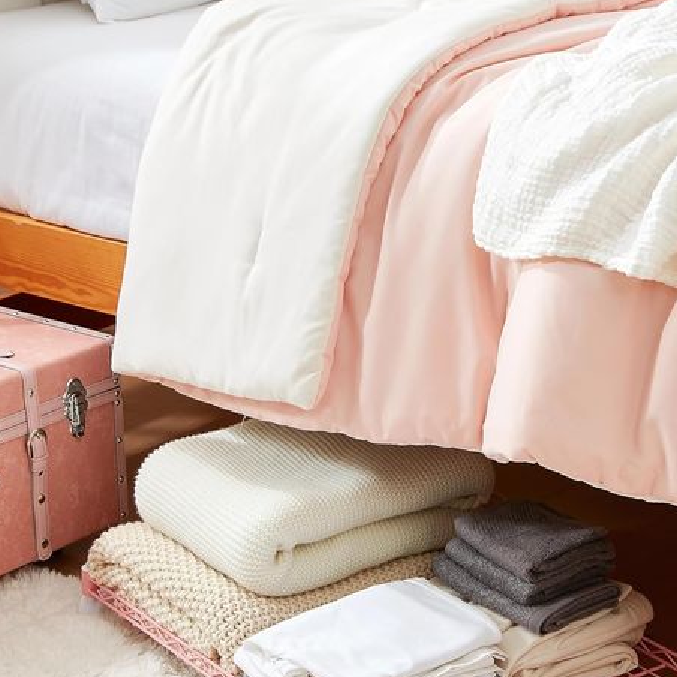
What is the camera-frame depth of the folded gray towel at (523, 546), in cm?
265.2
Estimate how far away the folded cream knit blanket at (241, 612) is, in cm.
274.2
